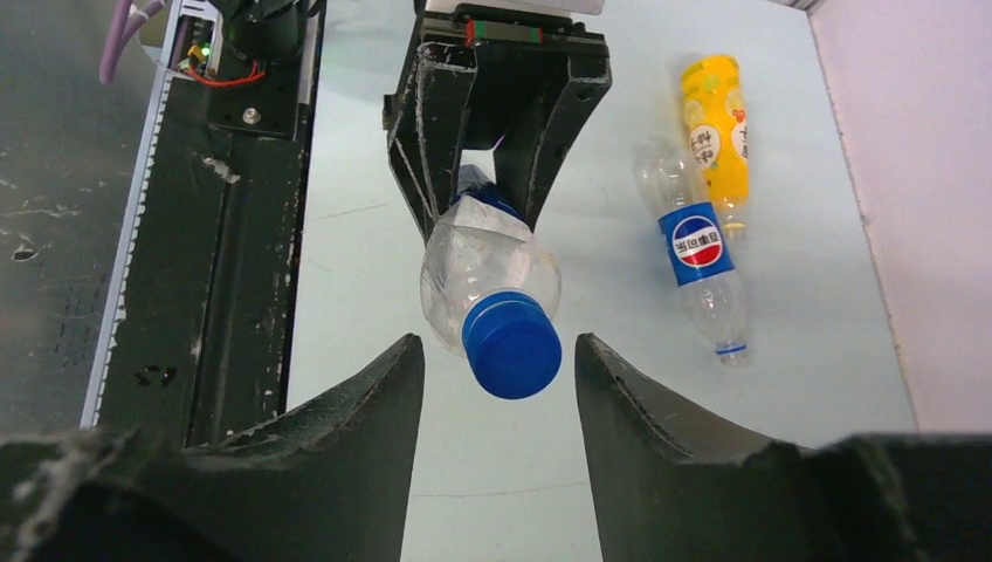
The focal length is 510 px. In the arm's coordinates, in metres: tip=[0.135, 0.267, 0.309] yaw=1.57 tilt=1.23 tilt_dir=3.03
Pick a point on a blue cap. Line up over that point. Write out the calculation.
Blue cap: at (511, 342)
Going straight down, the gripper lands at: (495, 343)
Gap right in the image ≈ 0.005 m
Gap up in the image ≈ 0.000 m
Image right, in the arm's axes = (cos(yaw), sin(yaw)) = (cos(1.57), sin(1.57)) = (0.001, 1.000)
Image up, in the arm's axes = (-sin(yaw), cos(yaw)) = (-1.000, 0.001)
Move = gap right × image right + gap up × image up = 0.005 × (0.001, 1.000) + 0.000 × (-1.000, 0.001) = (0.000, 0.005) m
Target = tip + move = (0.135, 0.267) + (0.000, 0.005) = (0.135, 0.272) m
Length of the move = √(0.000² + 0.005²) = 0.005 m
Lined up before moving (within 0.02 m)? 0.005 < 0.02, so yes
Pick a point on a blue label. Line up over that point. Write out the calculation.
Blue label: at (690, 225)
Going straight down, the gripper lands at: (495, 343)
Gap right in the image ≈ 0.283 m
Gap up in the image ≈ 0.189 m
Image right, in the arm's axes = (cos(yaw), sin(yaw)) = (cos(1.57), sin(1.57)) = (0.001, 1.000)
Image up, in the arm's axes = (-sin(yaw), cos(yaw)) = (-1.000, 0.001)
Move = gap right × image right + gap up × image up = 0.283 × (0.001, 1.000) + 0.189 × (-1.000, 0.001) = (-0.189, 0.283) m
Target = tip + move = (0.135, 0.267) + (-0.189, 0.283) = (-0.054, 0.550) m
Length of the move = √((-0.189)² + 0.283²) = 0.340 m
Lined up before moving (within 0.02 m)? 0.340 ≥ 0.02, so no
